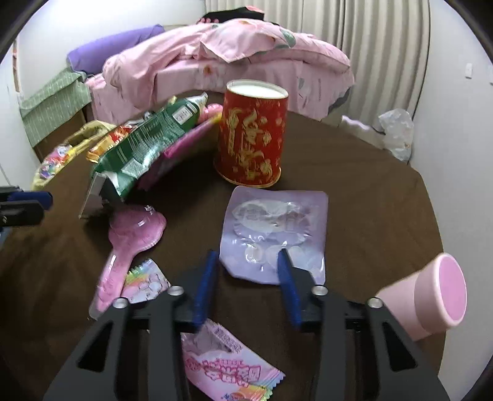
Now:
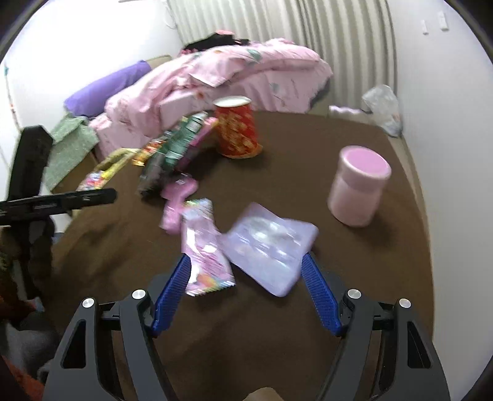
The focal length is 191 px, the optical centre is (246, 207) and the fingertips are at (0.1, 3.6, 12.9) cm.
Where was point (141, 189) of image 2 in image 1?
[82, 212]
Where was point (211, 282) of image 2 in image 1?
out of view
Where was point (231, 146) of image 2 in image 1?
[237, 167]
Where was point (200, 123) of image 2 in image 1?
[194, 111]
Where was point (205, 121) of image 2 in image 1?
[201, 108]
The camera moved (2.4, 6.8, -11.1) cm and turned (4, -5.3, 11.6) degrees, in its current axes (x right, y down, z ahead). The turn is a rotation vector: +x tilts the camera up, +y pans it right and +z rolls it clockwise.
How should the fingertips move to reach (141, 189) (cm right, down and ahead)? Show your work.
In image 1: (82, 212)
Lens distortion: too large to triangulate
Estimated depth: about 24.1 cm
Right of the camera: about -15.0 cm
Down from the camera: about -2.5 cm
From the fingertips = (right, down, depth) - fingertips = (-15.0, -2.5, 24.1) - (0.1, 3.6, 12.9) = (-15.1, -6.1, 11.2) cm
Is that point where the fingertips would close? no
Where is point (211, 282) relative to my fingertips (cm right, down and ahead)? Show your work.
In image 1: out of view, so can't triangulate
Estimated depth: about 14.2 cm
Right of the camera: about -2.8 cm
Down from the camera: about 5.9 cm
From the fingertips = (right, down, depth) - fingertips = (-2.8, 5.9, 14.2) - (0.1, 3.6, 12.9) = (-2.9, 2.3, 1.3) cm
Is that point where the fingertips would close? no
